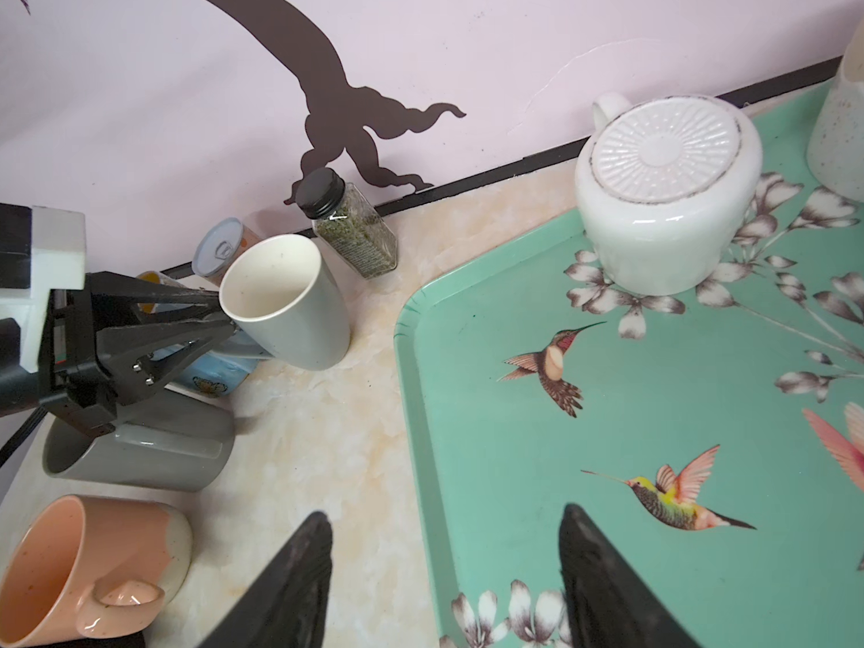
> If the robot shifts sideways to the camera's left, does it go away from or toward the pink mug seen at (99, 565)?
Toward.
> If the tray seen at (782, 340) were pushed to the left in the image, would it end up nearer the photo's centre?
Yes.
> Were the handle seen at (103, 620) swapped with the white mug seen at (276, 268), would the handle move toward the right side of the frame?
Yes.
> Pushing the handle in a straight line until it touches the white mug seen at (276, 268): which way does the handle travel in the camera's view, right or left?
Right.
